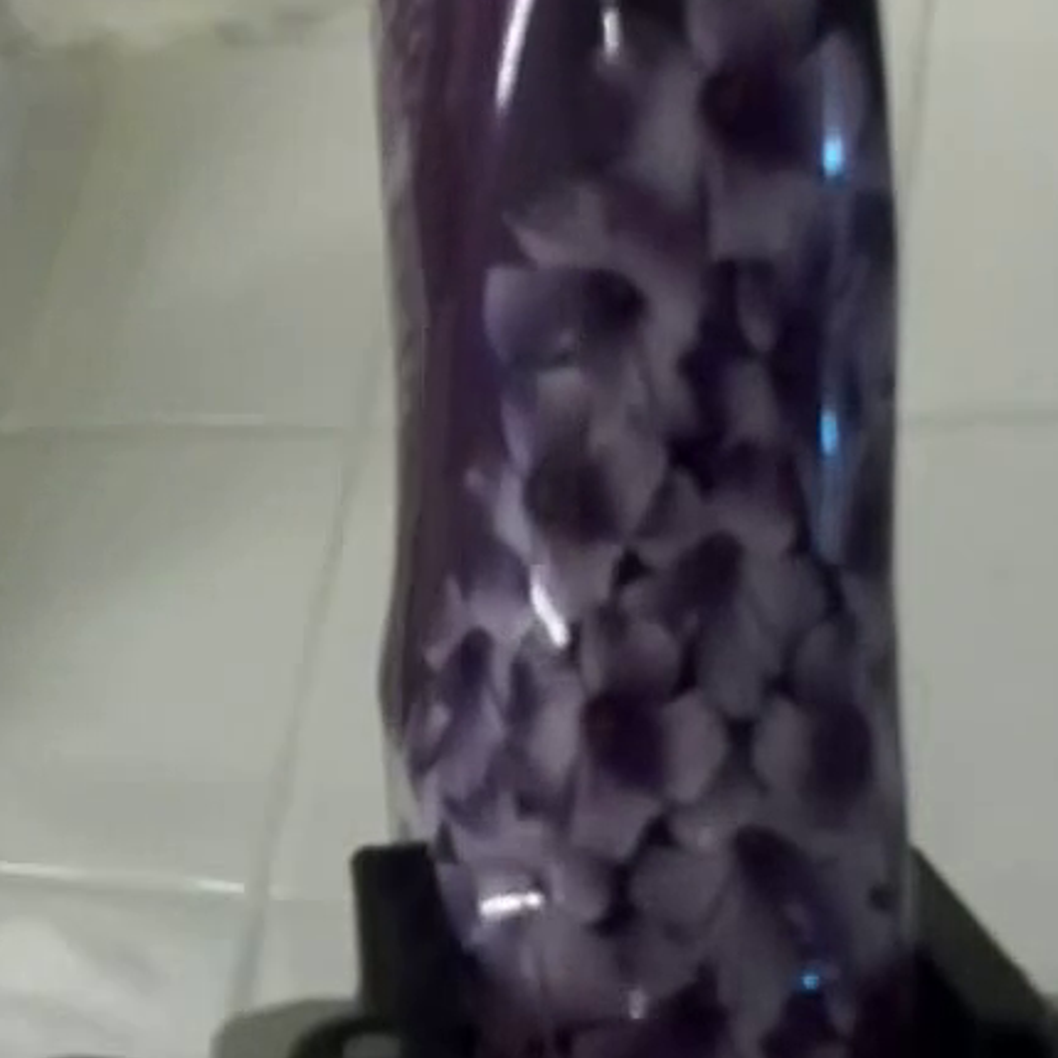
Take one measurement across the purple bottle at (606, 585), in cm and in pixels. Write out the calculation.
Physical span ≈ 4.0 cm
Opposite edges: (395, 590), (891, 579)
Span in the image = √((891 - 395)² + (590 - 579)²) = 496 px
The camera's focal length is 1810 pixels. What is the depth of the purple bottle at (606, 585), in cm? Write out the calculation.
Distance = focal length · physical span / span in the image = 1810 · 4.0 / 496 = 14.6 cm
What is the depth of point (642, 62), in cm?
13.6
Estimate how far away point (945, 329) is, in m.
0.349
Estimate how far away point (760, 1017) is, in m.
0.142
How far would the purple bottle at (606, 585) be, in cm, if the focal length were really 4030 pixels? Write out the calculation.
Distance = focal length · physical span / span in the image = 4030 · 4.0 / 496 = 32.5 cm
